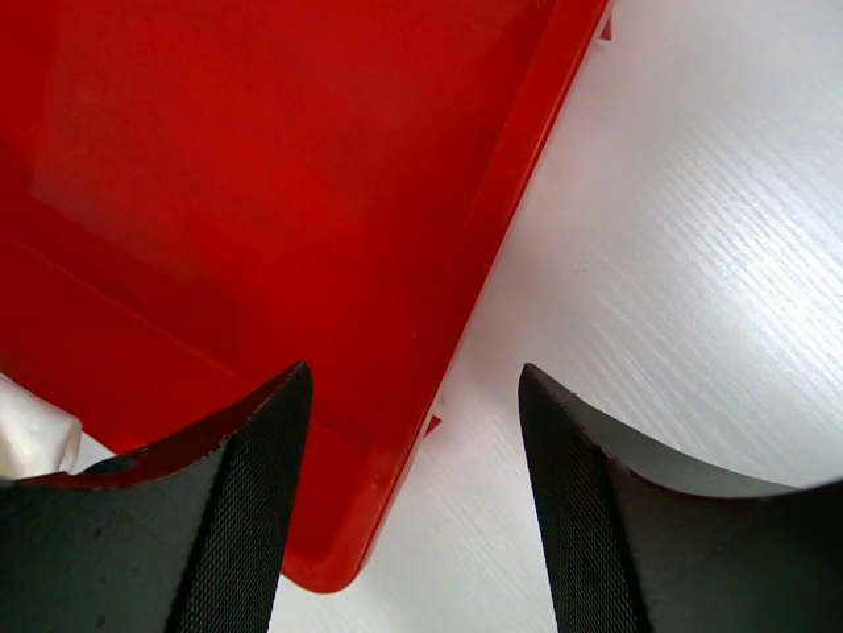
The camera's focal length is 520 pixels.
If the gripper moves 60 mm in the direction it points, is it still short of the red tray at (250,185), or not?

yes

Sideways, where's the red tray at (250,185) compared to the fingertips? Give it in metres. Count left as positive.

+0.088

